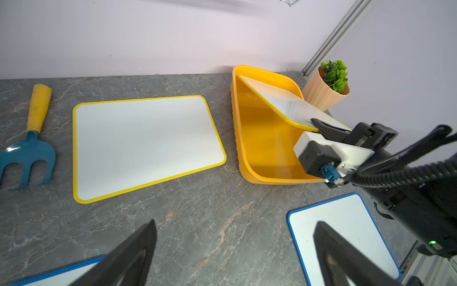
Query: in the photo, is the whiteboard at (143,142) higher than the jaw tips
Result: yes
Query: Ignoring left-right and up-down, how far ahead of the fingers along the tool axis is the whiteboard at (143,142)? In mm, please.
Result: 259 millimeters
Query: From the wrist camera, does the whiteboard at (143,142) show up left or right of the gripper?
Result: left
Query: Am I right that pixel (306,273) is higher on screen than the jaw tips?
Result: no
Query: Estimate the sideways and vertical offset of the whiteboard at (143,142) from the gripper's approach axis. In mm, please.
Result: 196 millimeters left, 78 millimeters down
